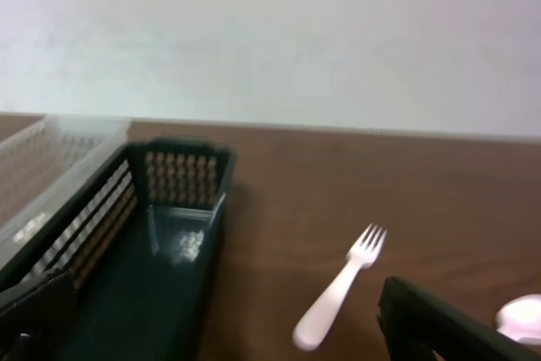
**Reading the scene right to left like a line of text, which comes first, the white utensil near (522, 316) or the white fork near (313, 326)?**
the white utensil

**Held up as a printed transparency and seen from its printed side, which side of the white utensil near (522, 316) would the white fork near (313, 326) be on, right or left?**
left

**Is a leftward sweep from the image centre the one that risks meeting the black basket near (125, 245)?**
yes

